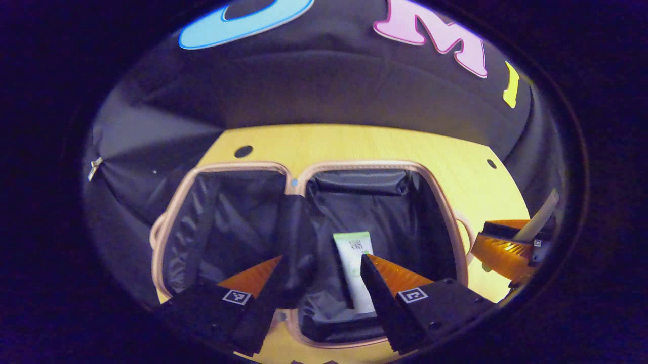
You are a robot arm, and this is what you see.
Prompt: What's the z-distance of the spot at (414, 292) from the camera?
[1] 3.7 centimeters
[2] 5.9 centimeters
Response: [2]

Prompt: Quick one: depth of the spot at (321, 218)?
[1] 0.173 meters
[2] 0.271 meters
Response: [2]

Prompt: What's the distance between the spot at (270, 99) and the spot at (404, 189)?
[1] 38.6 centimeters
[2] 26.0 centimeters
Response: [1]

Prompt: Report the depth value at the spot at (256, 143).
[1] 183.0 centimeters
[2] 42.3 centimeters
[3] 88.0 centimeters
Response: [2]

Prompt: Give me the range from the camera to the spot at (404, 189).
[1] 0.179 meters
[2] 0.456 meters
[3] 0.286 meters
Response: [3]

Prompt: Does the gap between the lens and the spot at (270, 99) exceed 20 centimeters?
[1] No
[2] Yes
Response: [2]

